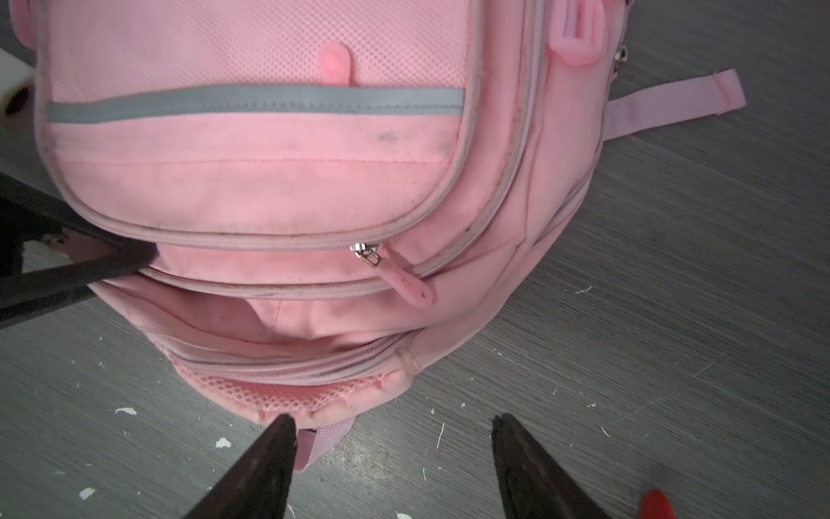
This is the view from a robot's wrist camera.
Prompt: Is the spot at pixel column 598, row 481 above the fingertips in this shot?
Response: No

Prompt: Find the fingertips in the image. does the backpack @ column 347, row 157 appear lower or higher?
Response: Higher

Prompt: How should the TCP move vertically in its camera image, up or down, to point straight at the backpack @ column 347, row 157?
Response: Up

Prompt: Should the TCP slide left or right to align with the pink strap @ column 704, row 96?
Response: Right

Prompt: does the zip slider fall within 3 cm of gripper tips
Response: No

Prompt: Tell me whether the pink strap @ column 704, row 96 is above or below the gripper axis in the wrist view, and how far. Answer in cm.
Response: 9.3 cm up

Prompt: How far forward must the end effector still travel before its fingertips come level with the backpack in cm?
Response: 5.3 cm

